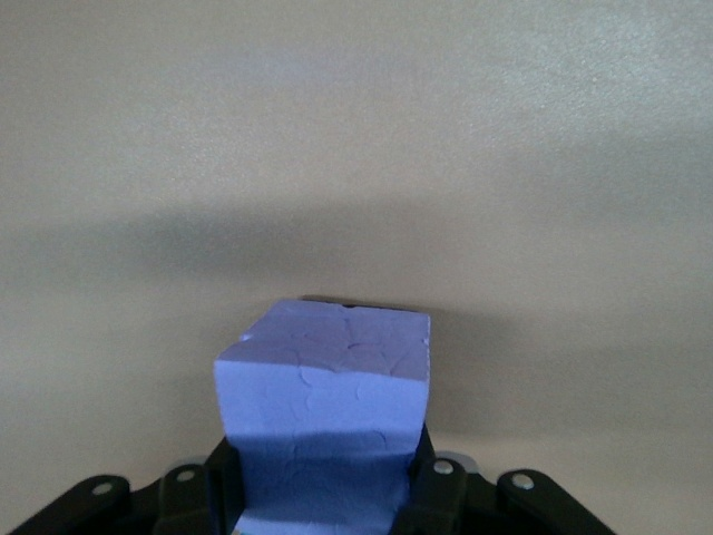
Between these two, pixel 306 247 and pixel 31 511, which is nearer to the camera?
pixel 306 247

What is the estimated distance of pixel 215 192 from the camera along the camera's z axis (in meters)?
0.174

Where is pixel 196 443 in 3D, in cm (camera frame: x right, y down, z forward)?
(-7.8, 8.4, 20.7)

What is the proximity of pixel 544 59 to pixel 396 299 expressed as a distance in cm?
10.1

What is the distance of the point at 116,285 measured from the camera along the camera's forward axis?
0.191 metres

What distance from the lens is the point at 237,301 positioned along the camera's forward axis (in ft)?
0.604

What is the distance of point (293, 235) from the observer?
0.569ft

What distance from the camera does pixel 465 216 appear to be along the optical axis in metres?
0.162

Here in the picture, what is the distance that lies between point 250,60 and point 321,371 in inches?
4.61

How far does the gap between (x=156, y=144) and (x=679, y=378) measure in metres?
0.226

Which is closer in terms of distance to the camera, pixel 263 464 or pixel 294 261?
pixel 263 464

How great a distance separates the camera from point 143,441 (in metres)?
0.211

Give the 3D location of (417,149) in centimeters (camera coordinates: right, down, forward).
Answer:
(2.1, -4.4, 15.9)

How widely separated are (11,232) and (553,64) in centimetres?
23.3

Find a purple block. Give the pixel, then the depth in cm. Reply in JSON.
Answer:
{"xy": [325, 419], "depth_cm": 12.1}

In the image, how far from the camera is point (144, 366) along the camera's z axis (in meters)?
0.200

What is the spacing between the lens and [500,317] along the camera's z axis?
17.0 centimetres
